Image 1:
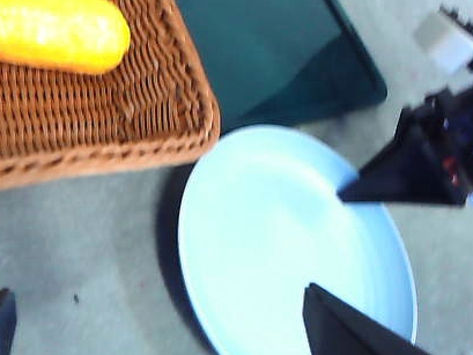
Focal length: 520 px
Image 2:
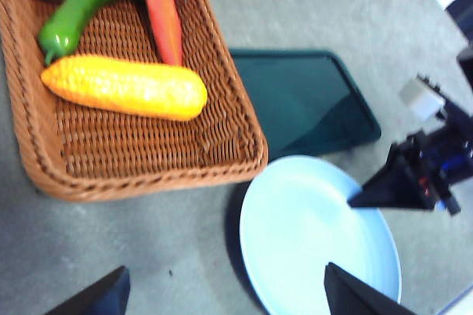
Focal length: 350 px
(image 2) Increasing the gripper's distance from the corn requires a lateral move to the right.
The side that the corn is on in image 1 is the left.
